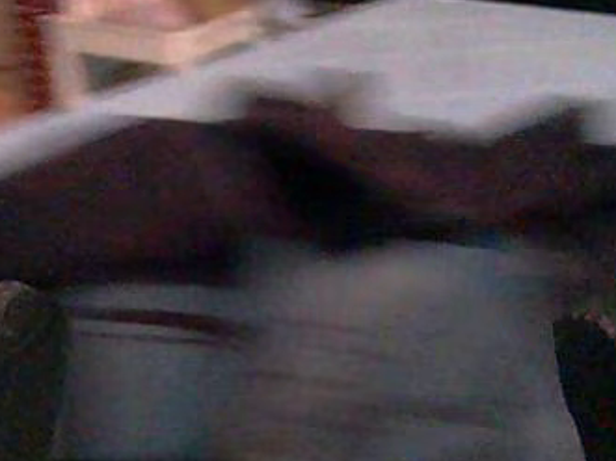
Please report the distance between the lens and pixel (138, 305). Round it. The depth is 20cm.
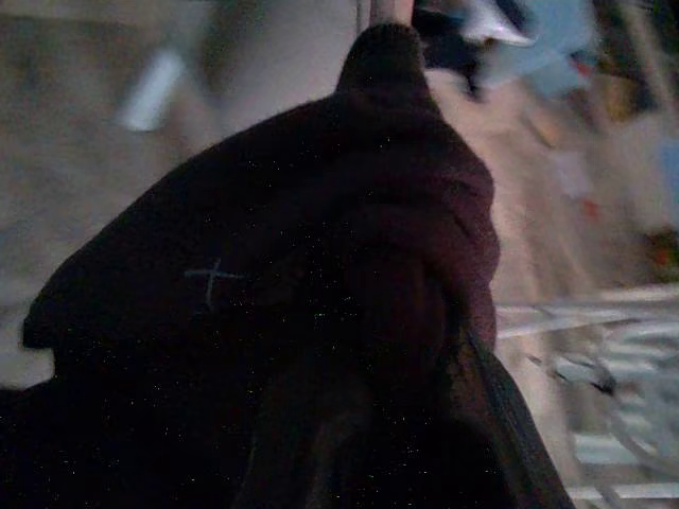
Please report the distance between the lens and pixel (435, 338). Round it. The depth is 6cm.
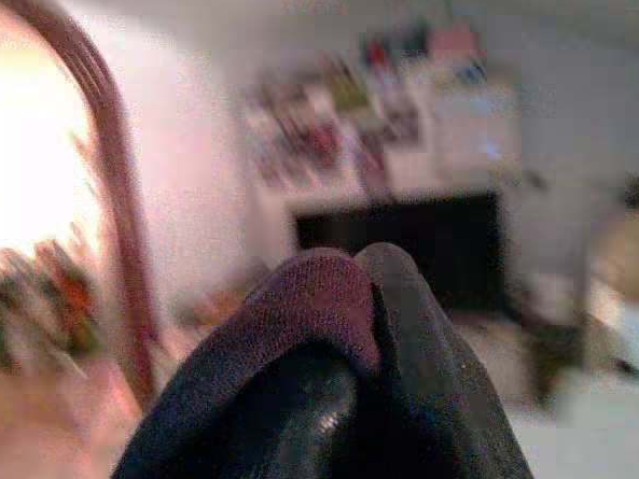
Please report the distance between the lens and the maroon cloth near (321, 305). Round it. The depth is 6cm.
